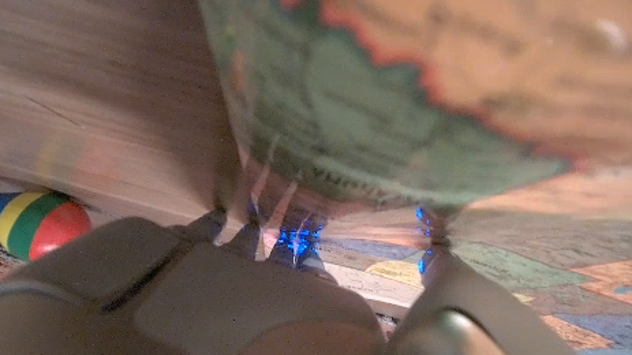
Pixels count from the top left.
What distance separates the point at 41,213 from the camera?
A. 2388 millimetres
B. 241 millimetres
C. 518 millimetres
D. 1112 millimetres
B.

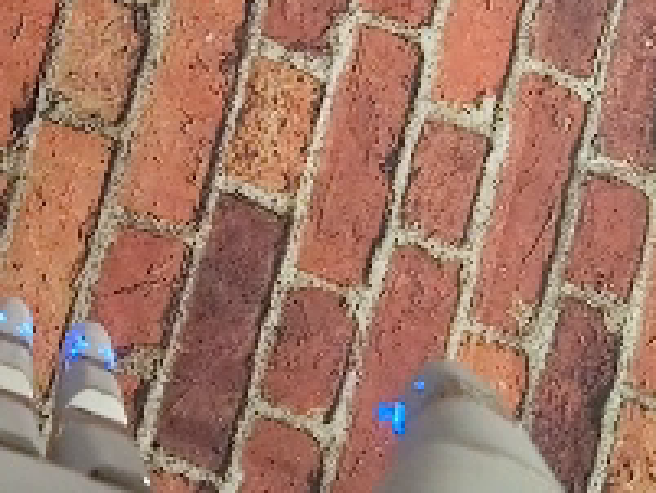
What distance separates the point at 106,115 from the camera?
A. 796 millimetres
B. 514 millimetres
B.

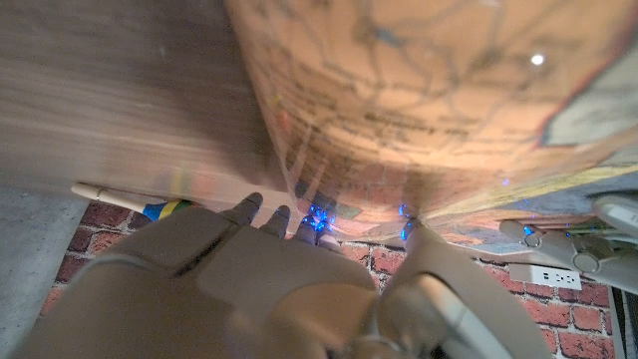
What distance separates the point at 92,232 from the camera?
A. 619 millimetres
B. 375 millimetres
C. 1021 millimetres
A.

